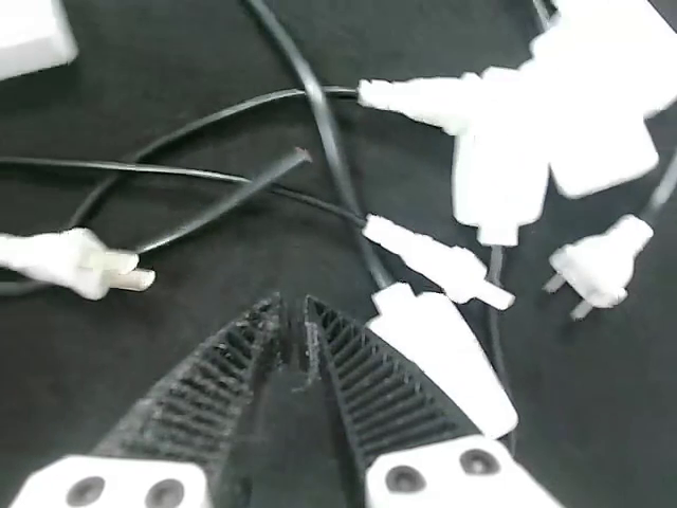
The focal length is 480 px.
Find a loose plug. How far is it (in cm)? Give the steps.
Position in the image: (598, 260)
Edge pixels: (587, 237), (619, 302)
Size in the image = sqrt((619 - 587)^2 + (302 - 237)^2) = 72 px
Actual size ≈ 2.5 cm
Depth = focal length * actual size / size in the image = 480 * 2.5 / 72 = 16.7 cm
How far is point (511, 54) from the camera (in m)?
0.19
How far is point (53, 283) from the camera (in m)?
0.15
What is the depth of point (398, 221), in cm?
17.7
